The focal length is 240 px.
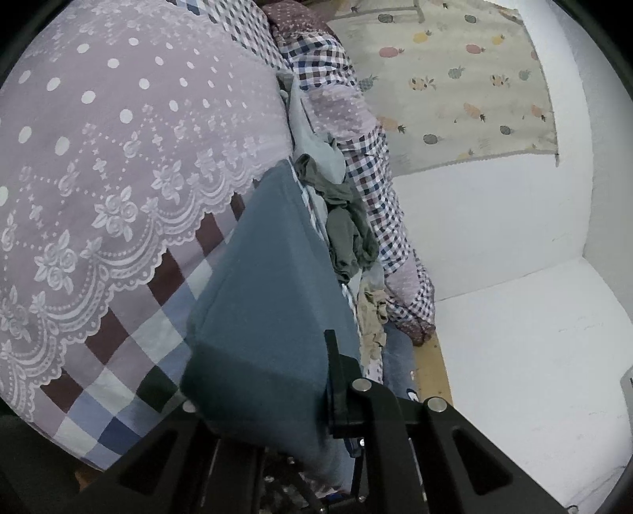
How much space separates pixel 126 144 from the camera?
8.7cm

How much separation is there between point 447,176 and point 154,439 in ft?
5.296

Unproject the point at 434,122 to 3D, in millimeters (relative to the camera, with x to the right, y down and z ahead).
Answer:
(699, -866, 1061)

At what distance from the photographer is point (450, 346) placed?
1.444m

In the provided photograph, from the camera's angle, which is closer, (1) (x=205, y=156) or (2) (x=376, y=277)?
(1) (x=205, y=156)

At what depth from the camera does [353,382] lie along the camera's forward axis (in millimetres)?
81

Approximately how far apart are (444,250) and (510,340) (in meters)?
0.844

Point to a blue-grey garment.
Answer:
[269, 277]

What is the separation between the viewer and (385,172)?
0.982m

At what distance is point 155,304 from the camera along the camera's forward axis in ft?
0.365

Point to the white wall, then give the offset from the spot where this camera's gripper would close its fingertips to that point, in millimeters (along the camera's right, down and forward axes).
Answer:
(495,222), offset (1308, -406, 1215)

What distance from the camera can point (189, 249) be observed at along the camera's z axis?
0.136 m

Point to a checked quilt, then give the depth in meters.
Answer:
(372, 178), 0.877 meters

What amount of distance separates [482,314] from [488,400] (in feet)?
2.331

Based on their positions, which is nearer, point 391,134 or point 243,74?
point 243,74

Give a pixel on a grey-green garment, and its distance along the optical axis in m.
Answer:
(348, 229), 0.563 m

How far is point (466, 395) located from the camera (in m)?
1.122

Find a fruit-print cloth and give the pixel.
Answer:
(455, 87)

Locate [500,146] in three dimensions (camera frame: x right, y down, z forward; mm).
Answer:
(1201, -811, 1037)

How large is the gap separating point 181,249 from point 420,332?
4.887ft

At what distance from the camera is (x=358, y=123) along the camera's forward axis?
2.414ft

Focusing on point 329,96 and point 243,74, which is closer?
point 243,74
